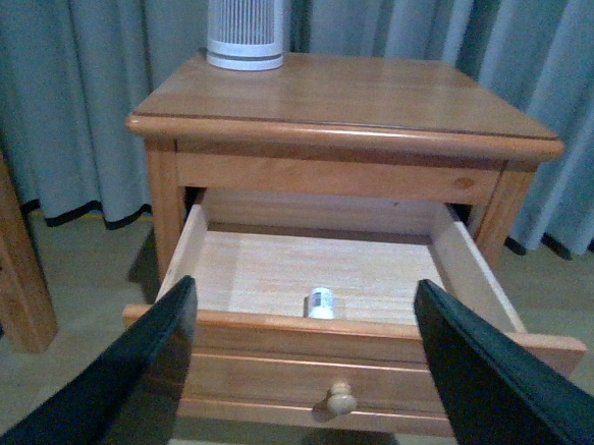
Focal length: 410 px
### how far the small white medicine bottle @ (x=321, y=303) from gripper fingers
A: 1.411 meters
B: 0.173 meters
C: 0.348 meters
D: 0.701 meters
C: 0.348 meters

